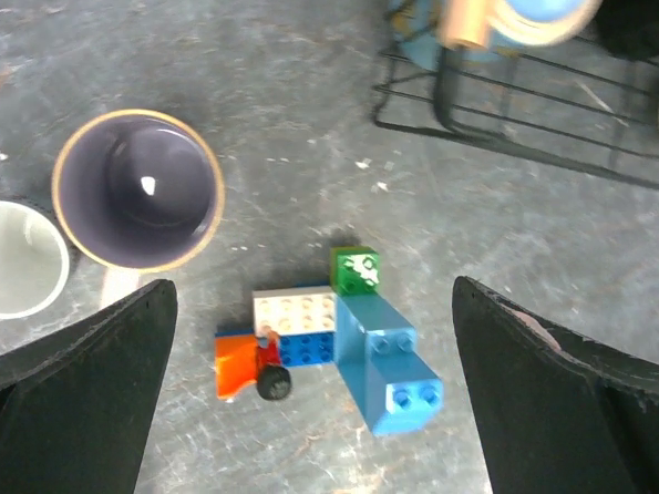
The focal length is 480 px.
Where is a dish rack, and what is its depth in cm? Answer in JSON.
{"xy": [554, 105], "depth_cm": 41.5}
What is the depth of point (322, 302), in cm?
37.5
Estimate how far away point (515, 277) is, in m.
0.442
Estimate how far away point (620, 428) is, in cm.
6.6
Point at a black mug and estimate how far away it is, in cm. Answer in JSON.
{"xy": [136, 186], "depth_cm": 35.5}
